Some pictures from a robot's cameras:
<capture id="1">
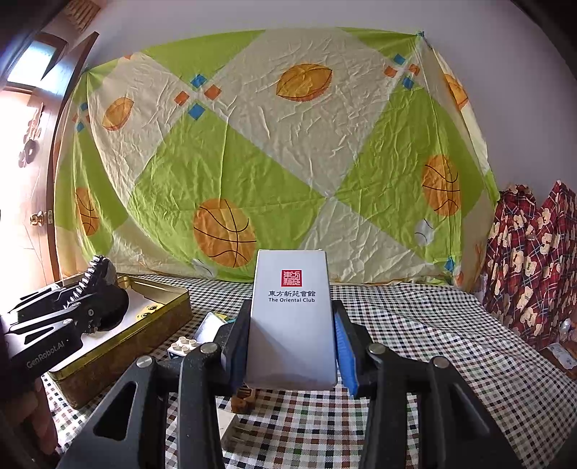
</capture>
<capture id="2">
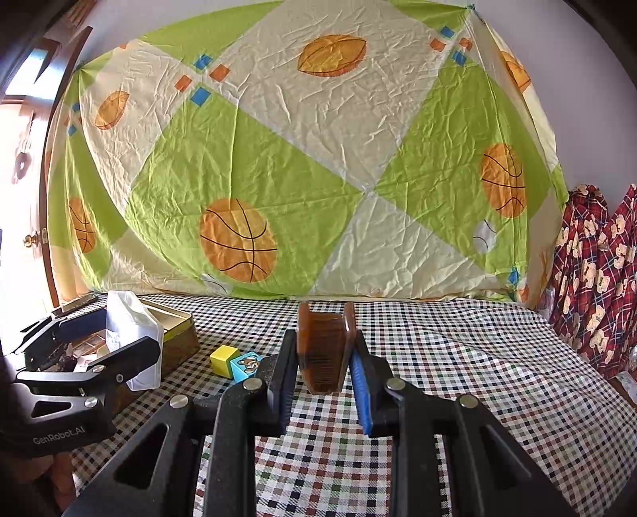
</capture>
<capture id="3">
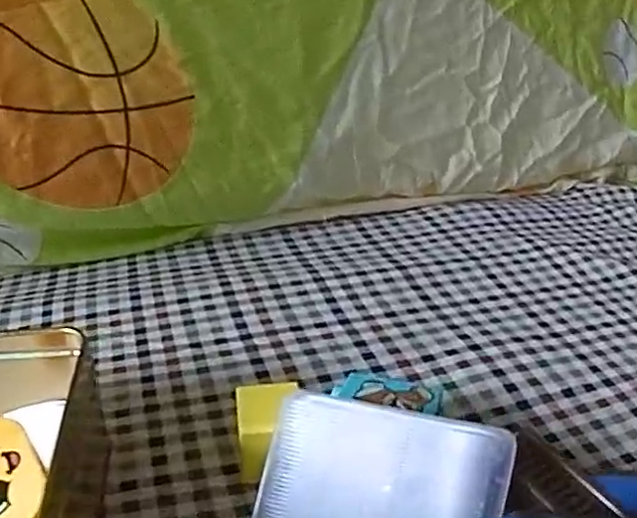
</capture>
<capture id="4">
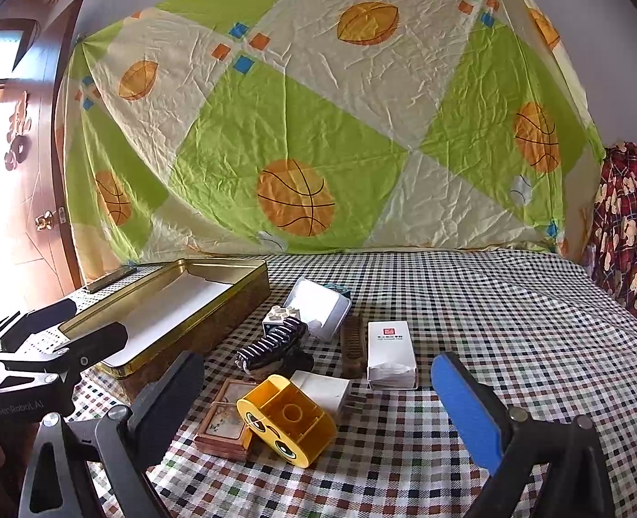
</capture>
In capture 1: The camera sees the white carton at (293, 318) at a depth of 4 inches.
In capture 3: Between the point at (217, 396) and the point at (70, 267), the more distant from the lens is the point at (70, 267).
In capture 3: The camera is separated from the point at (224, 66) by 14 inches.
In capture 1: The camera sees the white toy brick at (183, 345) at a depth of 9 inches.
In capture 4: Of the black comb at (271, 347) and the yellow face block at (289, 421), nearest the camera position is the yellow face block.
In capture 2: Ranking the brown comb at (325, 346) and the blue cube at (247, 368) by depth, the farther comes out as the blue cube.
